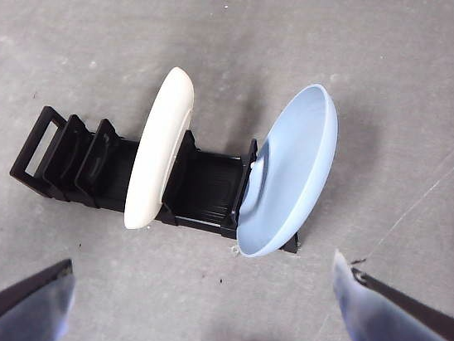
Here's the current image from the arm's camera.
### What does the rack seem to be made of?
Black plastic

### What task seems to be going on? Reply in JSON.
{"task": "placing or removing dishes in a rack"}

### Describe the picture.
A black rack holding a white dish and a light blue dish upright sits on a grey surface, with gripper fingers visible at the lower corners.

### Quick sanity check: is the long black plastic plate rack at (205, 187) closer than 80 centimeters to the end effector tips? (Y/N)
Y

